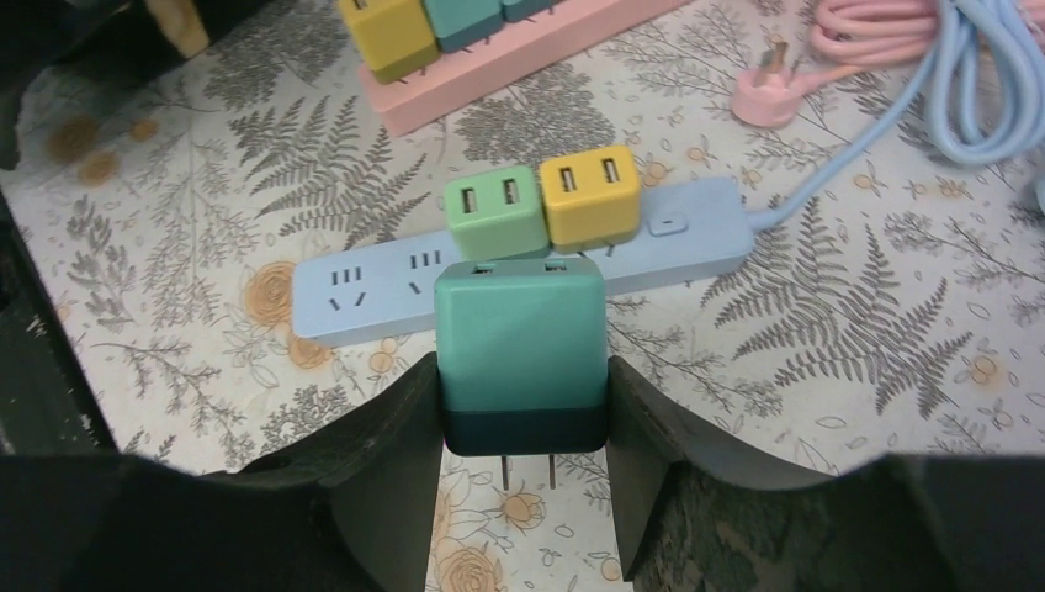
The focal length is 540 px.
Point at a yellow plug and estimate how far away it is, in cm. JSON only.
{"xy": [589, 179], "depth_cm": 22.0}
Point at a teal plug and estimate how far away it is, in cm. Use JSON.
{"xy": [520, 307], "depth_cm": 12.0}
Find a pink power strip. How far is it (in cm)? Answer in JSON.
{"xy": [578, 24], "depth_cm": 31.4}
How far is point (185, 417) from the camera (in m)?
0.286
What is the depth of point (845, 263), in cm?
26.8
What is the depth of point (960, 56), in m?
0.270
